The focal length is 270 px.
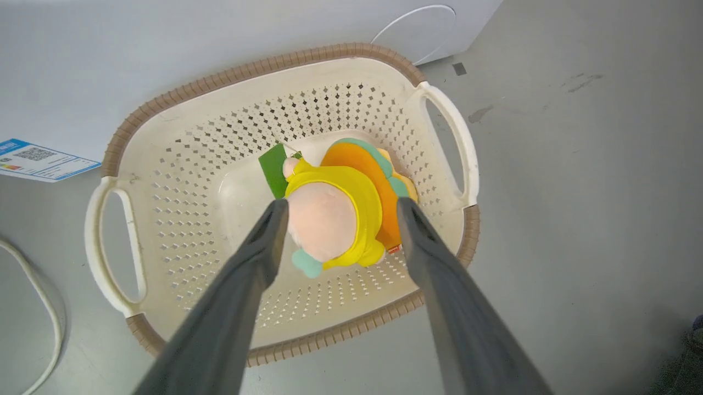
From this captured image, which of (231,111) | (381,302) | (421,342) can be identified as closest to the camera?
(381,302)

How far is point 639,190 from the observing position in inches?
14.99

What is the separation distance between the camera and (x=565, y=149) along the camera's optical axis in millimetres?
394

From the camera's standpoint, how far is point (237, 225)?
365 millimetres

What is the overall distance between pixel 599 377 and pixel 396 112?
44.4cm

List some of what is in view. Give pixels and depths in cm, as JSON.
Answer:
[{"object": "plush toy", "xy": [329, 219], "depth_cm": 23.5}, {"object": "basket", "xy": [247, 71], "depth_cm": 24.8}]

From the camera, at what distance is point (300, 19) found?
228 mm

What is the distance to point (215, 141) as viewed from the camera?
12.43 inches

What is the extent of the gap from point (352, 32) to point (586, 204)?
0.403 m

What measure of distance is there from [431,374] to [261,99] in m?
0.392

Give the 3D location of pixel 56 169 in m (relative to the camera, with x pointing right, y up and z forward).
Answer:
(-0.358, 0.028, 0.314)

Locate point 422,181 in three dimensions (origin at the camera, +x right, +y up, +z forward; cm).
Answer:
(7.9, 1.1, 28.8)

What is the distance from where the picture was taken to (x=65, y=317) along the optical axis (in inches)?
13.90

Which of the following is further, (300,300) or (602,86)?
(602,86)

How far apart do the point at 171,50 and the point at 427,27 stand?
258 millimetres

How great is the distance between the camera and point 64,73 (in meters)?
0.197

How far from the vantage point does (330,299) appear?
26.2 cm

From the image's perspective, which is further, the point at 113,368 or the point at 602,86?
the point at 602,86
